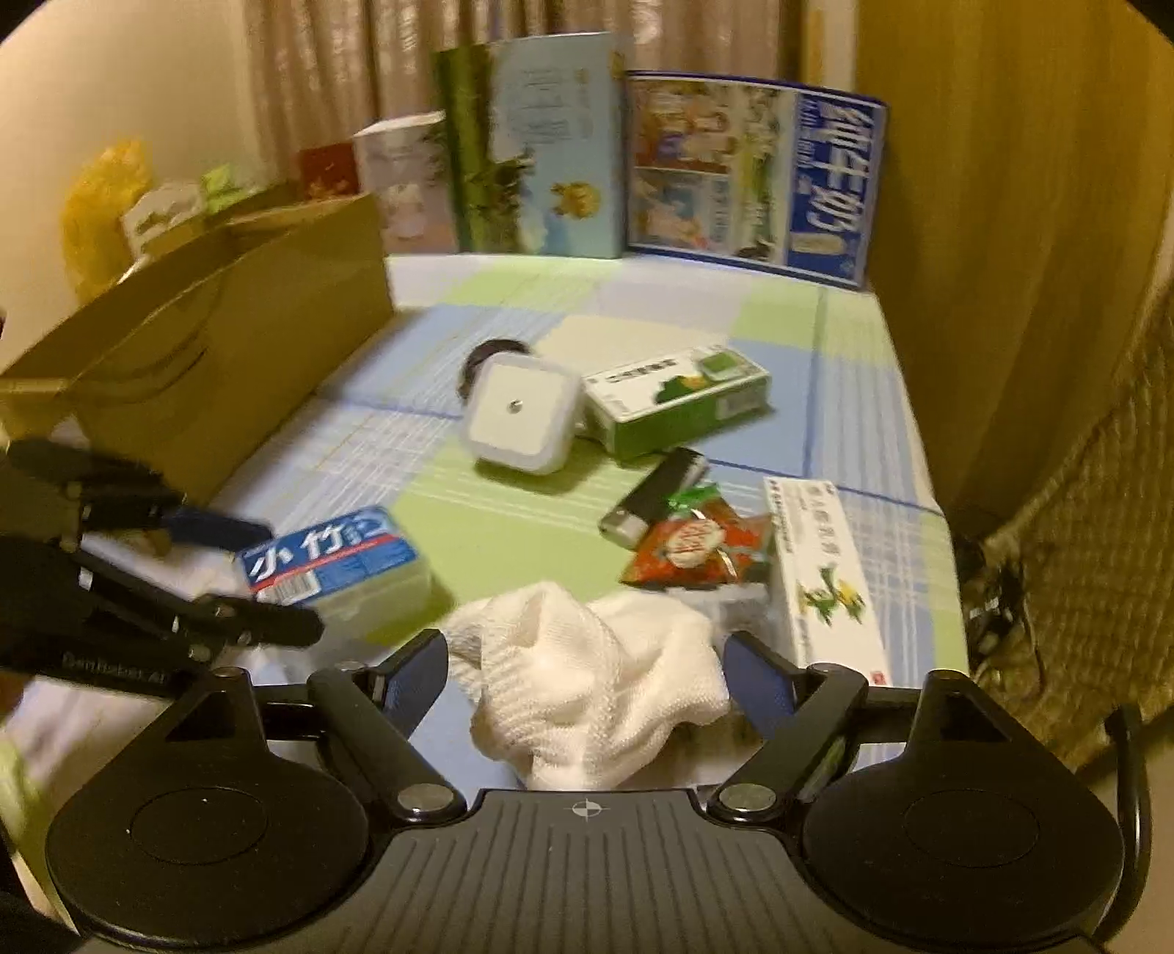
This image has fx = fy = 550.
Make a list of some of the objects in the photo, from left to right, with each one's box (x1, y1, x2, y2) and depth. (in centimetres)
brown cardboard box: [0, 196, 393, 501], 26.2 cm
blue milk carton box: [436, 33, 624, 258], 49.1 cm
white square plastic container: [463, 352, 583, 475], 30.2 cm
green and white box: [584, 344, 770, 460], 31.3 cm
black lighter: [598, 448, 708, 550], 27.6 cm
red snack packet: [621, 484, 772, 589], 23.8 cm
blue milk carton box: [628, 71, 887, 288], 48.4 cm
green and white box: [764, 477, 892, 685], 21.1 cm

